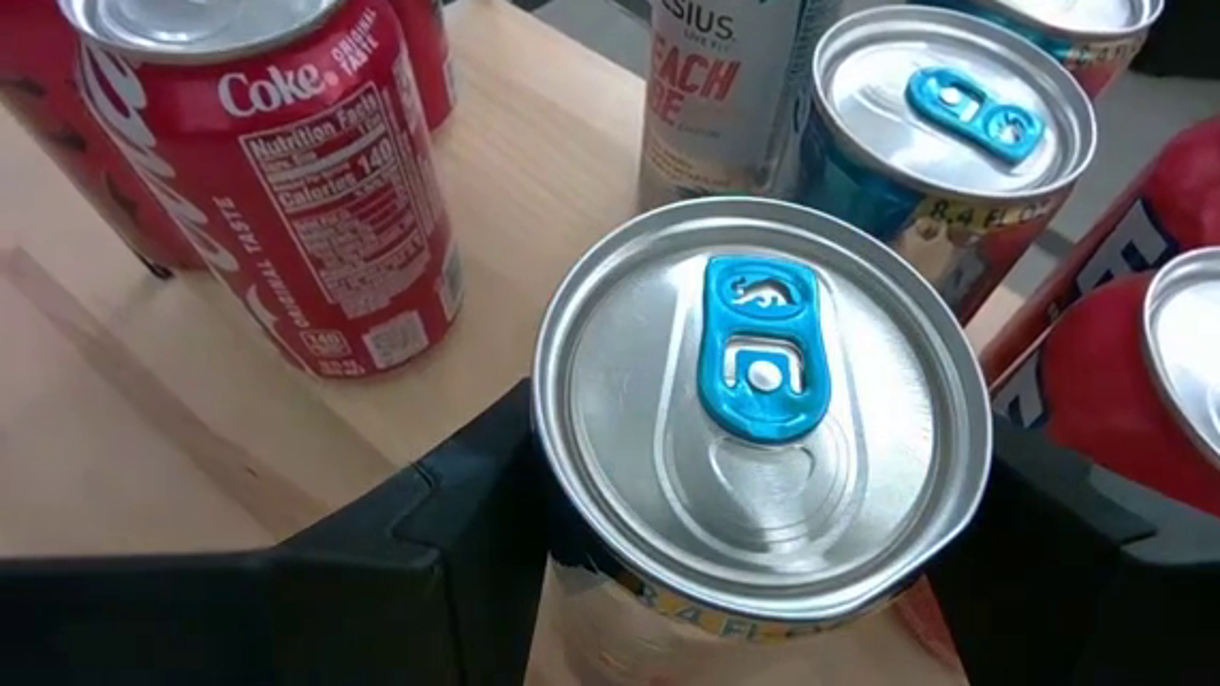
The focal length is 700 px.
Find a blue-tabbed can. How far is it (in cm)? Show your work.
Pixel: (761, 409)
Edges: (545, 452), (990, 422)
Apparent size = √((990 - 545)² + (452 - 422)²) = 446 px
Real size ≈ 4.9 cm
Depth = focal length × real size / apparent size = 700 × 4.9 / 446 = 7.7 cm
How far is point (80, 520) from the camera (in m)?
0.234
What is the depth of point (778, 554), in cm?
6.7
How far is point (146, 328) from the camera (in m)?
0.277
